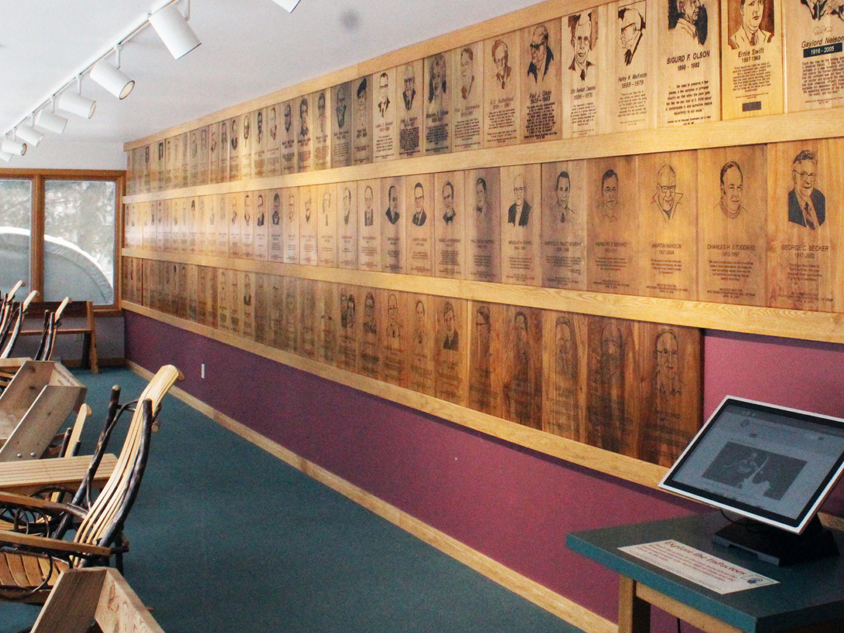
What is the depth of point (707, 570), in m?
2.14
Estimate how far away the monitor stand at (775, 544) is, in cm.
221.7
